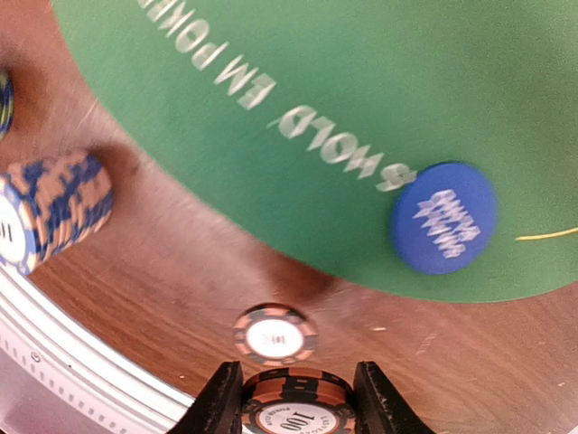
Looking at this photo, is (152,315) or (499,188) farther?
(152,315)

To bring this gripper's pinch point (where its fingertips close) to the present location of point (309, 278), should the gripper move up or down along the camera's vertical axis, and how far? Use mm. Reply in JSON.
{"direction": "up", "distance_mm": 26}

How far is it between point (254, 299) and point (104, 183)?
0.09 metres

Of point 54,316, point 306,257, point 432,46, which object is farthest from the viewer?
point 54,316

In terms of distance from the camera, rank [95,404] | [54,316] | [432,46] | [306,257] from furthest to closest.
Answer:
[95,404] > [54,316] > [306,257] > [432,46]

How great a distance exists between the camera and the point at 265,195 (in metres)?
0.12

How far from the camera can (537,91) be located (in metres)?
0.10

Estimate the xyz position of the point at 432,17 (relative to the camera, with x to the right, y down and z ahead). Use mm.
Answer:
(53, -75, 92)

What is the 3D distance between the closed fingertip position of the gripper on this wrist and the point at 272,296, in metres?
0.05

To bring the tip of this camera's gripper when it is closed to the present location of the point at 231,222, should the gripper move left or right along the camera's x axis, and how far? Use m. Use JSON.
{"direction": "left", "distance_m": 0.027}

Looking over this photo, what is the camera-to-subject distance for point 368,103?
0.346 ft

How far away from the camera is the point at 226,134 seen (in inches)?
4.39

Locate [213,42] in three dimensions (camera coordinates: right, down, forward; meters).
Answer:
(-0.030, -0.064, 0.099)

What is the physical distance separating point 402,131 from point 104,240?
0.14 metres

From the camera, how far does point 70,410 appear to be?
19.5 cm

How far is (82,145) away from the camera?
0.381 feet

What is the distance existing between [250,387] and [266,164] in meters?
0.08

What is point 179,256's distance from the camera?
0.436 ft

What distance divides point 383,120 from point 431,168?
1.03 inches

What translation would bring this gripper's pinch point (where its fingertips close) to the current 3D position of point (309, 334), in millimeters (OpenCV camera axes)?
(6, 3, 50)

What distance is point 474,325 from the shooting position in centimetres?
14.2

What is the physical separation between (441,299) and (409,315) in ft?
0.06

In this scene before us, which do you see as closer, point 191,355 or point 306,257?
point 306,257

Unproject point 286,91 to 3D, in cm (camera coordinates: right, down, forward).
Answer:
(-0.2, -4.5, 10.5)

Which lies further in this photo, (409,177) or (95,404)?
(95,404)

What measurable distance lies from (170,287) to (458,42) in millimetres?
167

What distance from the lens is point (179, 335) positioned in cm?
15.0
